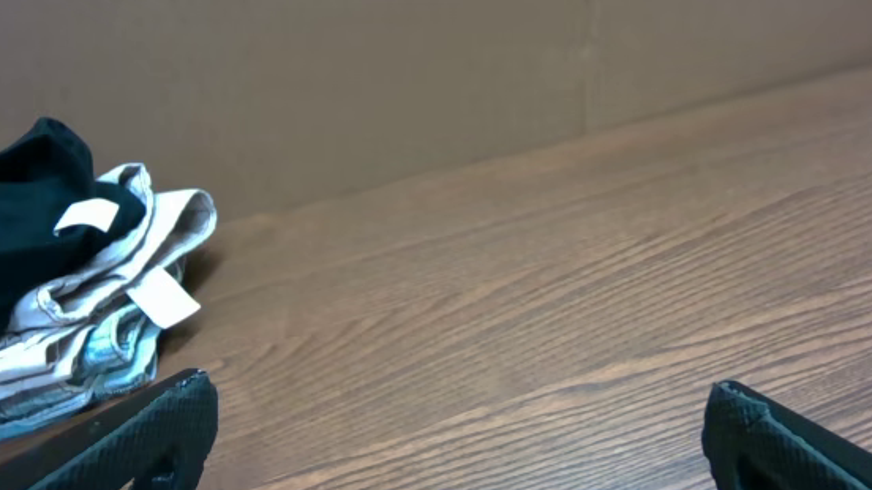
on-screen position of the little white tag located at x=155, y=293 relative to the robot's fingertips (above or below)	Above.
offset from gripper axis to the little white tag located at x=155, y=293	0.236 m to the left, 0.151 m down.
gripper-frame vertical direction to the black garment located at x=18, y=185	Down.
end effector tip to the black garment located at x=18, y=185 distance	0.422 m.
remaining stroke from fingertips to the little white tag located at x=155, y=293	0.254 m.
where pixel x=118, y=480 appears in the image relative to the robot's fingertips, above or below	Below.
